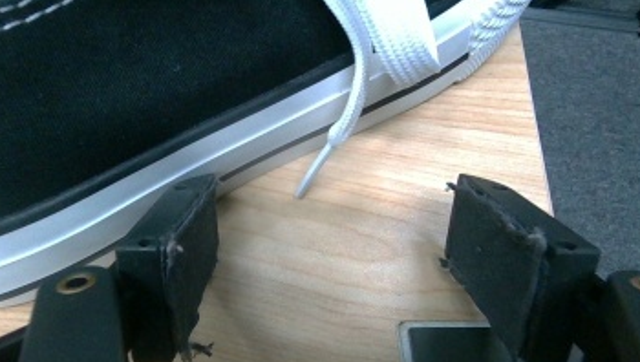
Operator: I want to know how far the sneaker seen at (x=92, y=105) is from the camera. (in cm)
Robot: Its depth is about 7.8 cm.
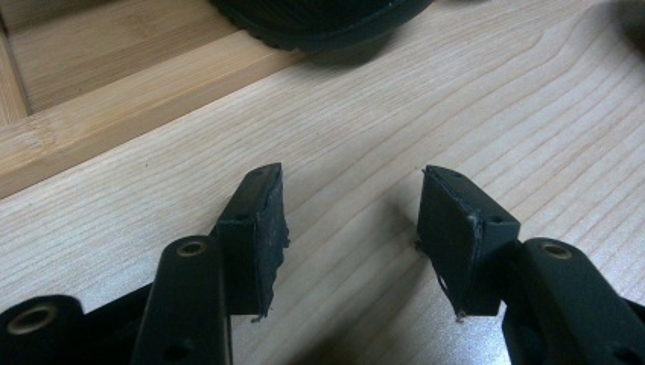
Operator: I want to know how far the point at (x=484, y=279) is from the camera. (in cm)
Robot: Its depth is about 7.1 cm.
